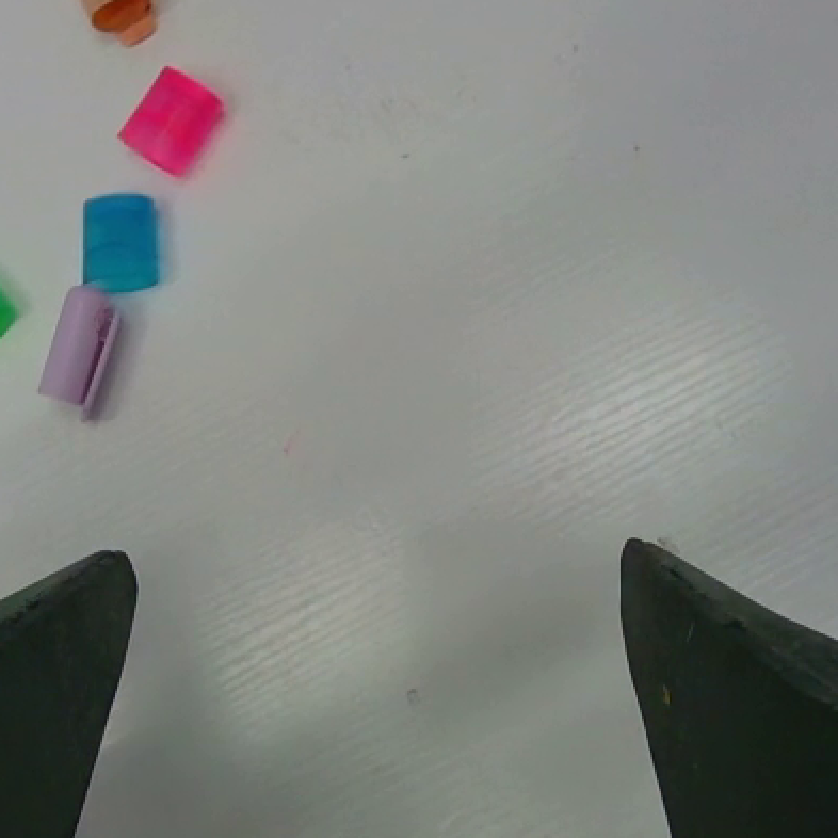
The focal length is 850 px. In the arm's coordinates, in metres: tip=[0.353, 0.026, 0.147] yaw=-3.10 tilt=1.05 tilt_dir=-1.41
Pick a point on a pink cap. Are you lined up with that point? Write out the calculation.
Pink cap: at (178, 114)
Going straight down, the gripper lands at: (467, 582)
Gap right in the image ~ -0.092 m
Gap up in the image ~ 0.160 m
Image right, in the arm's axes = (cos(yaw), sin(yaw)) = (cos(-3.10), sin(-3.10)) = (-0.999, -0.042)
Image up, in the arm's axes = (-sin(yaw), cos(yaw)) = (0.042, -0.999)
Move = gap right * image right + gap up * image up = -0.092 * (-0.999, -0.042) + 0.160 * (0.042, -0.999) = (0.099, -0.156) m
Goal = tip + move = (0.353, 0.026) + (0.099, -0.156) = (0.452, -0.130) m
Length of the move = sqrt(0.099**2 + (-0.156)**2) = 0.185 m
Lined up (within 0.02 m)? 0.185 >= 0.02, so no
